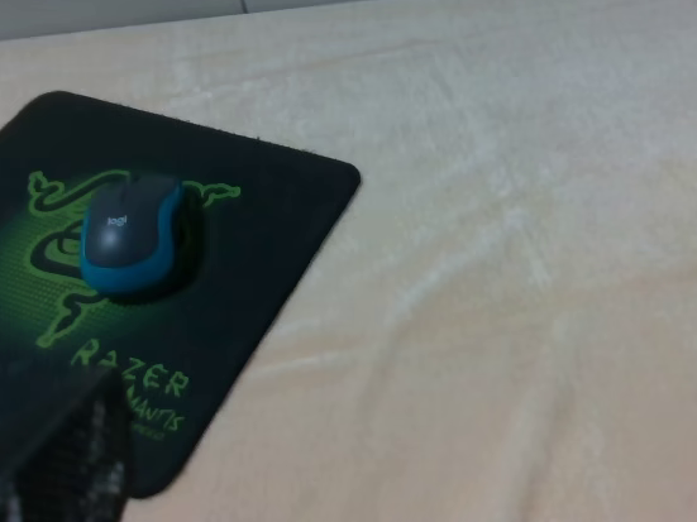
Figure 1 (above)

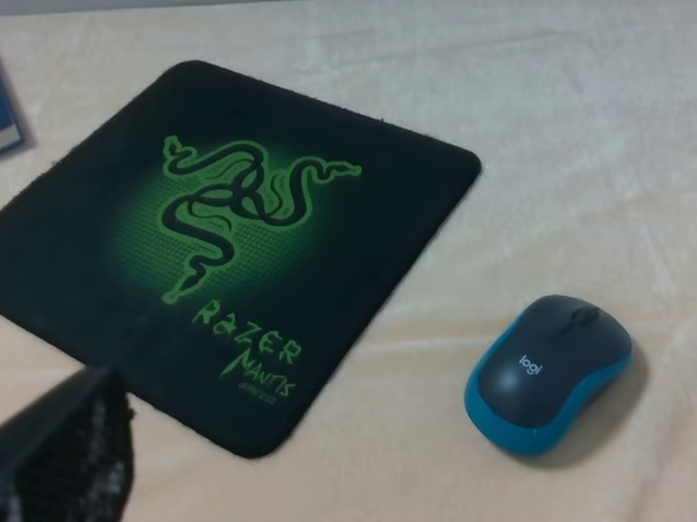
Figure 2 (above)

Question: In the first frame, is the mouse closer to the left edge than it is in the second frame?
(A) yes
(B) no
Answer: A

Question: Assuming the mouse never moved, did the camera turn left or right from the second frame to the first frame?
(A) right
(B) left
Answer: A

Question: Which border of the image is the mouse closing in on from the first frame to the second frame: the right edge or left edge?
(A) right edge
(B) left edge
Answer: A

